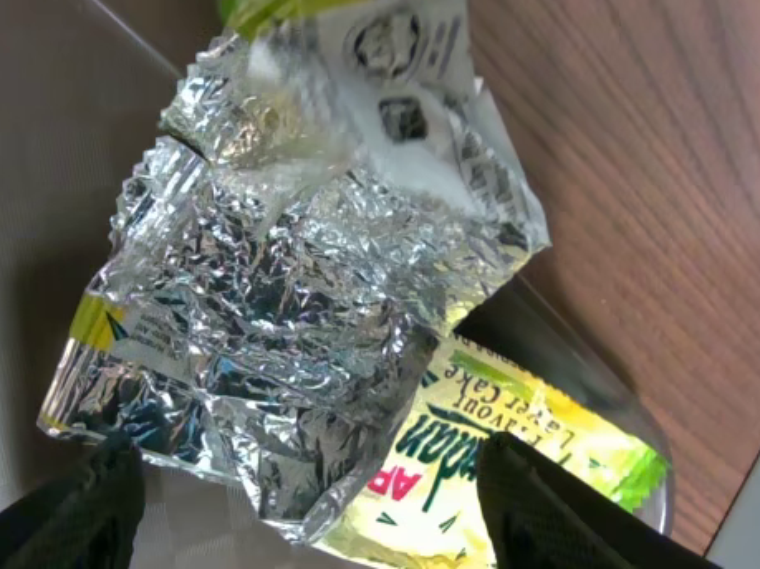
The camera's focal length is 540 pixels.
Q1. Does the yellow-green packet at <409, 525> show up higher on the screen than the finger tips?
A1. No.

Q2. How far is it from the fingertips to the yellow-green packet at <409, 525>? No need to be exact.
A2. Around 3 cm.

